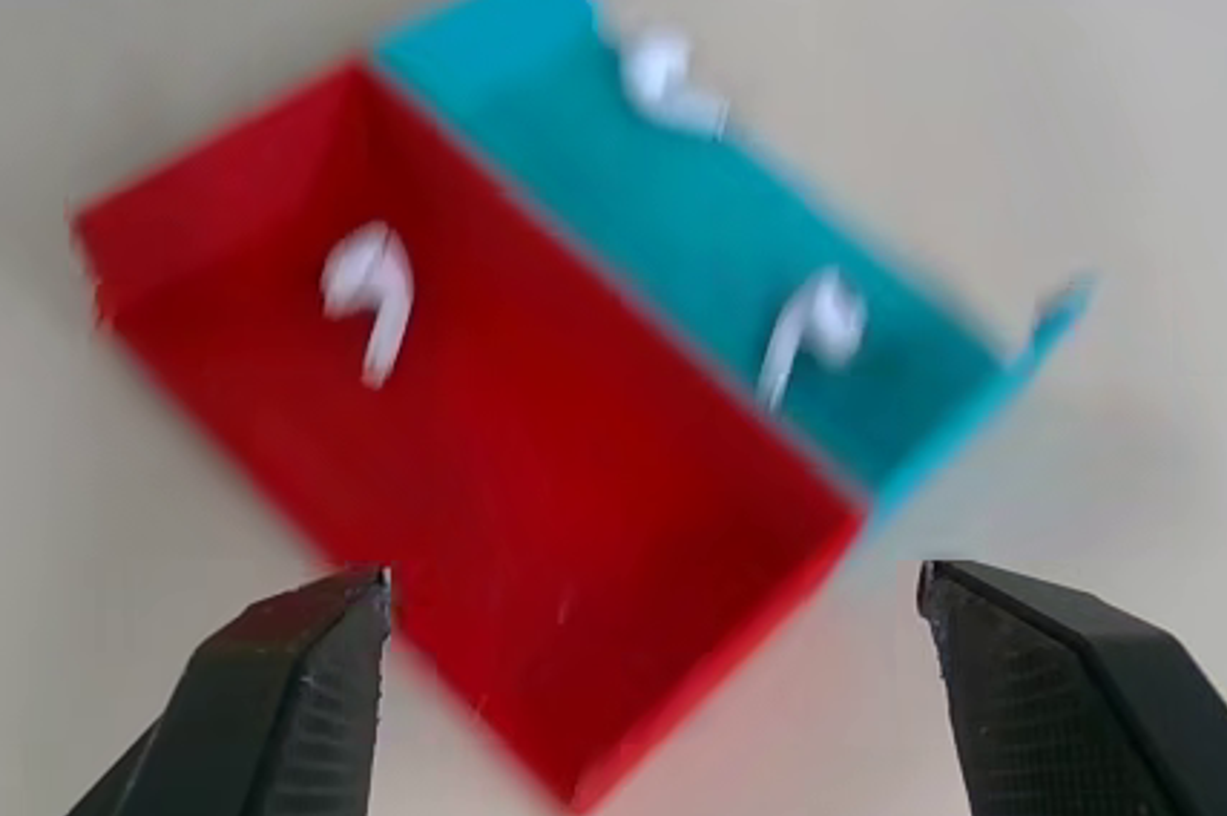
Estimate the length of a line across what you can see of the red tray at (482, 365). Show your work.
Actual size ≈ 8.0 cm
Edges: (308, 537), (585, 265)
Size in pixels = sqrt((585 - 308)^2 + (537 - 265)^2) = 388 px
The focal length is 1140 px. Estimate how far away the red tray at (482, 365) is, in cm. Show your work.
Distance from the camera = focal length * actual size / size in pixels = 1140 * 8.0 / 388 = 23.5 cm
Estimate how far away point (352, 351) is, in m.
0.251
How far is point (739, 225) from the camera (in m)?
0.277
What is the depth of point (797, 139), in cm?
30.1
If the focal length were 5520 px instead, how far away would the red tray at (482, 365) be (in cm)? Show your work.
Distance from the camera = focal length * actual size / size in pixels = 5520 * 8.0 / 388 = 113.8 cm
